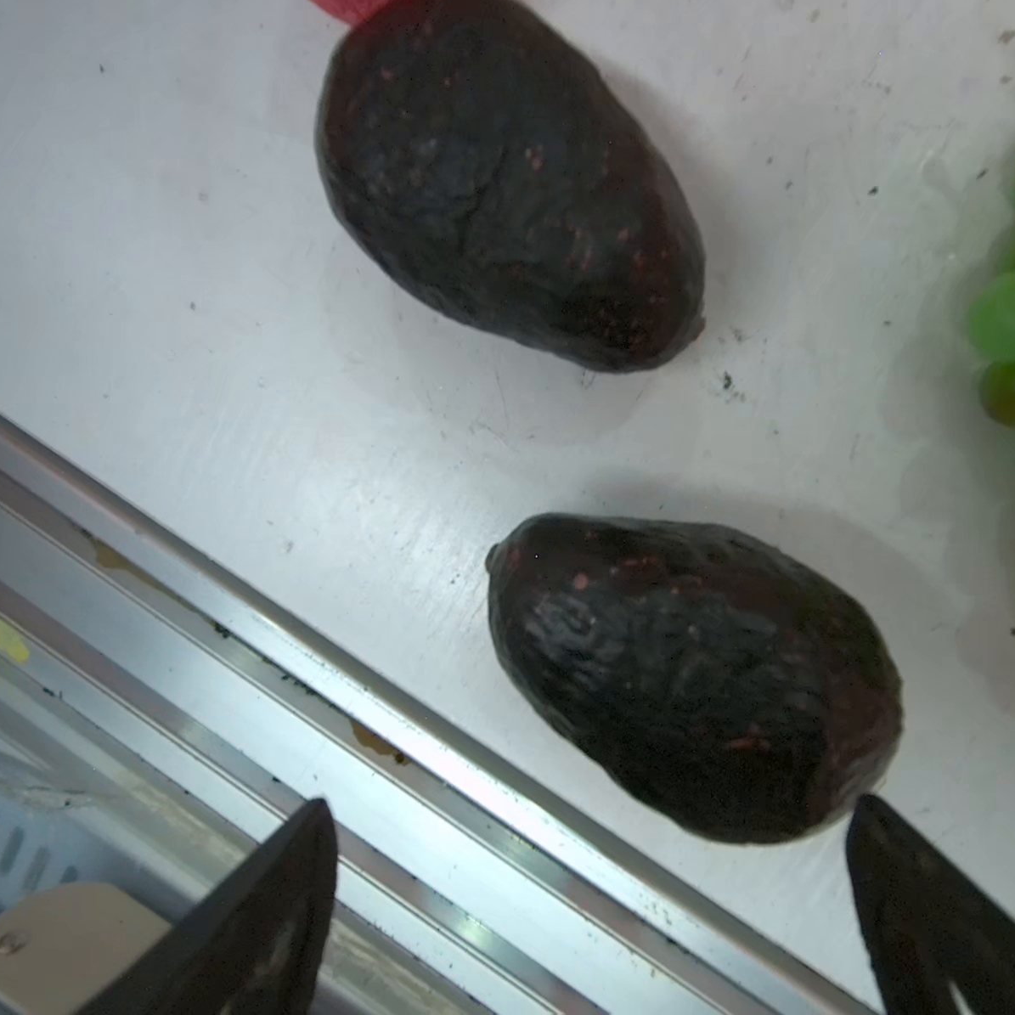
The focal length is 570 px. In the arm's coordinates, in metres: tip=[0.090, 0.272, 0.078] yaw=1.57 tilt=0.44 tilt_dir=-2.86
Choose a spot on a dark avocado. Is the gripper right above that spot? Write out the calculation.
Dark avocado: at (686, 651)
Going straight down, the gripper lands at: (593, 766)
Error right in the image ≈ 0.017 m
Error up in the image ≈ 0.023 m
Image right, in the arm's axes = (cos(yaw), sin(yaw)) = (cos(1.57), sin(1.57)) = (0.001, 1.000)
Image up, in the arm's axes = (-sin(yaw), cos(yaw)) = (-1.000, 0.001)
Move = error right × image right + error up × image up = 0.017 × (0.001, 1.000) + 0.023 × (-1.000, 0.001) = (-0.023, 0.017) m
Target = tip + move = (0.090, 0.272) + (-0.023, 0.017) = (0.067, 0.289) m
Distance to move = √((-0.023)² + 0.017²) = 0.029 m
Lined up (within 0.02 m)? 0.029 ≥ 0.02, so no
